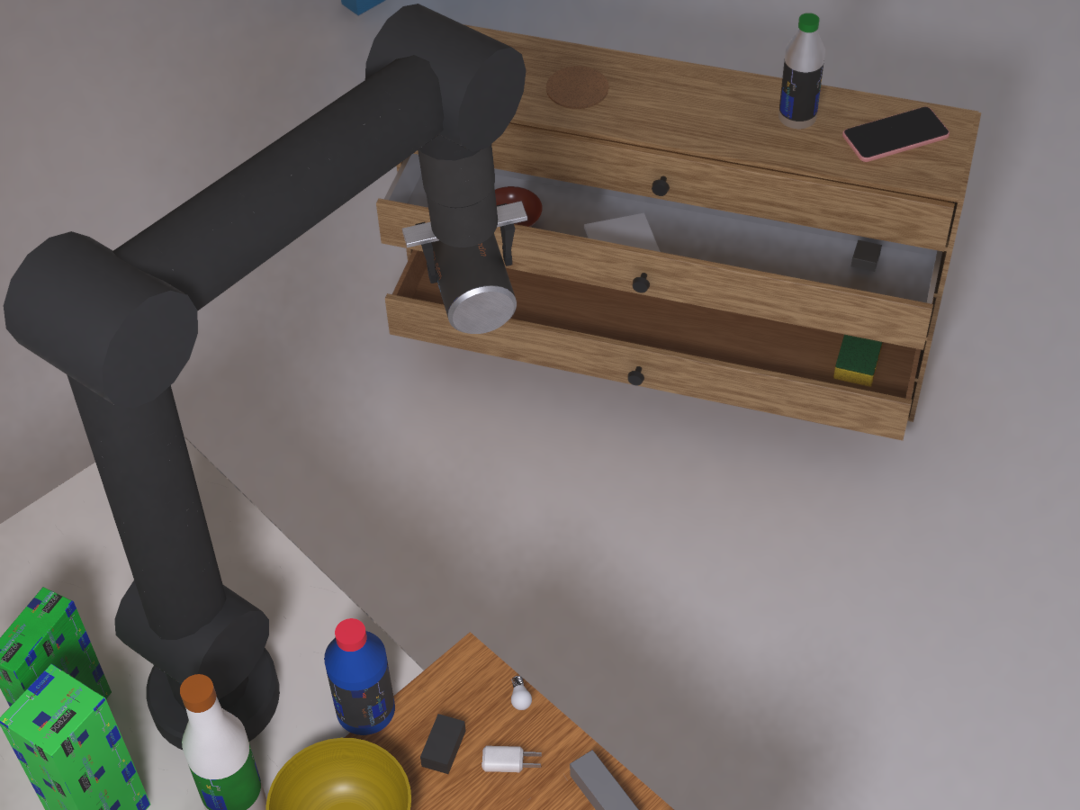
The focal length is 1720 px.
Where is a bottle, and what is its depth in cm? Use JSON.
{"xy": [359, 679], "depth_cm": 169.6}
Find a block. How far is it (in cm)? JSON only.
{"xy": [443, 743], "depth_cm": 174.6}
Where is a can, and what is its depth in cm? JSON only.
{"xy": [474, 286], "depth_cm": 178.0}
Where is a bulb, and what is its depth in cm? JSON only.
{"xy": [520, 694], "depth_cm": 178.0}
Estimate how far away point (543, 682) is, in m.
2.635
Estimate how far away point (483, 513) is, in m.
2.842
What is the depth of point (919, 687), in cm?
261.6
